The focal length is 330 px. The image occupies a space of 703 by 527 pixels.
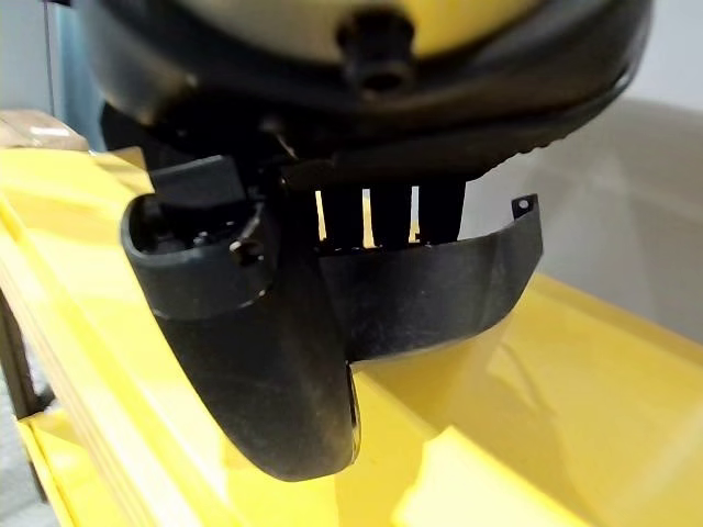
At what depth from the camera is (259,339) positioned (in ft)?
0.211

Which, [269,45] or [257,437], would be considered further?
[257,437]

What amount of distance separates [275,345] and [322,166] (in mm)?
36

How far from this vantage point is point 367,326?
84 millimetres

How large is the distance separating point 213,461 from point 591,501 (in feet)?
0.560

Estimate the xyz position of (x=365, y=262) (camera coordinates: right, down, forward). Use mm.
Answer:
(3, -3, 79)

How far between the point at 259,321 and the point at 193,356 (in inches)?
0.55

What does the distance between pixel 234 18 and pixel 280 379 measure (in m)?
0.060

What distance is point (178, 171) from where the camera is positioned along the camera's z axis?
0.190 feet

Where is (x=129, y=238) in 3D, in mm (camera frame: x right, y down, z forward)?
(-38, -6, 58)

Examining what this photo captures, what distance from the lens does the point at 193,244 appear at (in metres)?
0.061

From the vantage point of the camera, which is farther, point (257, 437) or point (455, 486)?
point (455, 486)

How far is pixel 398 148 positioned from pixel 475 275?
0.040m

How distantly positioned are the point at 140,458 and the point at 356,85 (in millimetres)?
153

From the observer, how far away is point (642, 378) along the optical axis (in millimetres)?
245

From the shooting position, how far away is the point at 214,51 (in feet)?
0.151

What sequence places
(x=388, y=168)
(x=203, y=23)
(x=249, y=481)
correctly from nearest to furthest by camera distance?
(x=203, y=23) → (x=388, y=168) → (x=249, y=481)

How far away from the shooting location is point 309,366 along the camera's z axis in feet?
0.232

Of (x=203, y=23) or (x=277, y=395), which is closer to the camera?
(x=203, y=23)

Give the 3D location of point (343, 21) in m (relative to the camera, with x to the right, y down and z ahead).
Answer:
(-0.001, -0.033, 0.044)

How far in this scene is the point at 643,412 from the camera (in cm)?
21.4

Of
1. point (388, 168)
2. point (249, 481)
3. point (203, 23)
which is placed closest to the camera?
point (203, 23)

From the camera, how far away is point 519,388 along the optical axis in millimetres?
211
